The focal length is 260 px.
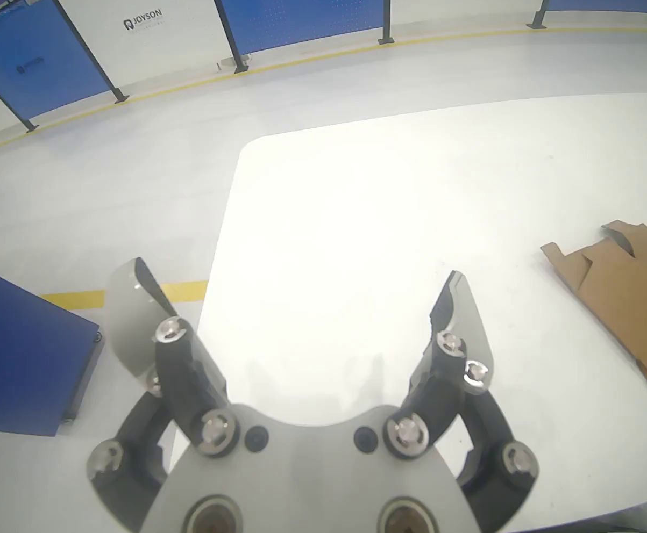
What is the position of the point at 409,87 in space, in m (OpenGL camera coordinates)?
(0.675, 1.404, -1.964)

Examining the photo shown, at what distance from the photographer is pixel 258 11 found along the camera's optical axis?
83.47 inches

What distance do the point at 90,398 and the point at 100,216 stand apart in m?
1.640

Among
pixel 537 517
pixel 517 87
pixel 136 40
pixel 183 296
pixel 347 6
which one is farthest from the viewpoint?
pixel 136 40

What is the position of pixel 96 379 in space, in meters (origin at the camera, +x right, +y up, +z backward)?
(-0.992, -0.495, -1.049)

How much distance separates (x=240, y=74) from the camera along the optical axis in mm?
2825

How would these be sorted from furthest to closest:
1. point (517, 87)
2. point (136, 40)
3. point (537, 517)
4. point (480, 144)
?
1. point (136, 40)
2. point (517, 87)
3. point (480, 144)
4. point (537, 517)

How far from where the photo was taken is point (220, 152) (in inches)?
81.84

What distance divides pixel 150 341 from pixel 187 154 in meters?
2.644

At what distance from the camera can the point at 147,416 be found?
0.074 m

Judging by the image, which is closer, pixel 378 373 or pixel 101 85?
pixel 378 373

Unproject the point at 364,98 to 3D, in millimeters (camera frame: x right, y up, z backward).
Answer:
(334, 1352, -2028)

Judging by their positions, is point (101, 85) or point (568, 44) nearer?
point (568, 44)

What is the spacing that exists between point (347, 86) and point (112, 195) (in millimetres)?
2305

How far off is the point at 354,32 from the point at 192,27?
1.597m

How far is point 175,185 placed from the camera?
196.7 cm

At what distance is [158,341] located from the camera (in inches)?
2.91

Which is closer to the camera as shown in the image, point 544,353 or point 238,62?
point 544,353

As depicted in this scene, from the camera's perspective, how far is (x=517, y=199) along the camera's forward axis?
13.03 inches

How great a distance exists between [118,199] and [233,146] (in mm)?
1090

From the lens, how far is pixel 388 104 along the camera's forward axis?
6.202 feet

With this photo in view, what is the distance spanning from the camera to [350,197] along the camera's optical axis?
0.406 metres

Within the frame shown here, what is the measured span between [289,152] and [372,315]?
0.398 m
